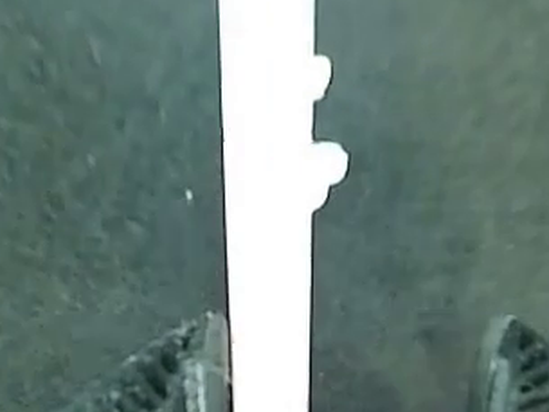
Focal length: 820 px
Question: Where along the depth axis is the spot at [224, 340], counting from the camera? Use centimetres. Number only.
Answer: 13.1

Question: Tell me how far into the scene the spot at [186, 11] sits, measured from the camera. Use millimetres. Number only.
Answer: 133

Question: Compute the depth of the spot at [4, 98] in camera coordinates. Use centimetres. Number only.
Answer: 13.9

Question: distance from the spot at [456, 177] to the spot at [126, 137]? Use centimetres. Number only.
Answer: 5.8

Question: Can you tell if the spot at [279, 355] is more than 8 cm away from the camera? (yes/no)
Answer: Yes.

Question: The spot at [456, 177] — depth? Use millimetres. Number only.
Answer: 142

